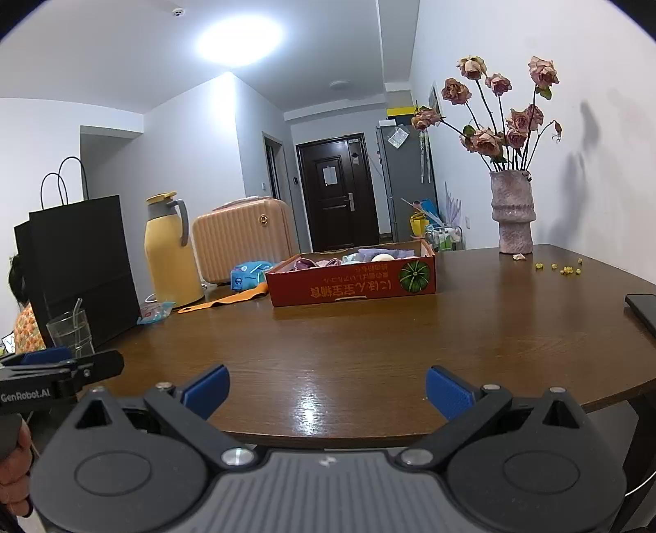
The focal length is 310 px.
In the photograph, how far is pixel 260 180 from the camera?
341.4cm

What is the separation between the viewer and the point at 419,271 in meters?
0.533

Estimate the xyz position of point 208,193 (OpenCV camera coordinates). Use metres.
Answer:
(-1.325, -1.122, 3.033)

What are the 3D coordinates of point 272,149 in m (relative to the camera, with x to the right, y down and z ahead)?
(-0.820, -2.114, 3.993)

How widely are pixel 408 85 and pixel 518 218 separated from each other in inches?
142.39

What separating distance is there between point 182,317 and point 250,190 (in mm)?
2788

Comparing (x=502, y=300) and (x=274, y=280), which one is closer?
(x=502, y=300)

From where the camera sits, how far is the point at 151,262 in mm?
717

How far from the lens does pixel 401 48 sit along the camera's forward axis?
231.7cm

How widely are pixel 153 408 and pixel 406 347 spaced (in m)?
0.332

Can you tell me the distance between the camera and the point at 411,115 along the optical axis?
2937 millimetres

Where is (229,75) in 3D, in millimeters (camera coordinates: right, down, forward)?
(-1111, -2466, 2616)

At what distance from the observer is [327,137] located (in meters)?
4.688

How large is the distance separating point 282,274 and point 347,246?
4.681 m

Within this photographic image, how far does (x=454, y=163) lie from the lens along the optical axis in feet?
6.740

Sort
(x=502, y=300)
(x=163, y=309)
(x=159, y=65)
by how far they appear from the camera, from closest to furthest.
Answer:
(x=502, y=300) → (x=163, y=309) → (x=159, y=65)

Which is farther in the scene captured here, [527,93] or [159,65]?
[159,65]

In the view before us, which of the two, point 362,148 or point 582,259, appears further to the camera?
point 362,148

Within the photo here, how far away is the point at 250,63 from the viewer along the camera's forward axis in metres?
2.568

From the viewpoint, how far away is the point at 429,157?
9.722 feet

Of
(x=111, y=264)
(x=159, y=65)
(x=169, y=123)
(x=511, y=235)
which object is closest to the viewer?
(x=111, y=264)

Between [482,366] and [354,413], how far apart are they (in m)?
0.146

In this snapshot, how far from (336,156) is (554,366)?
5.140m
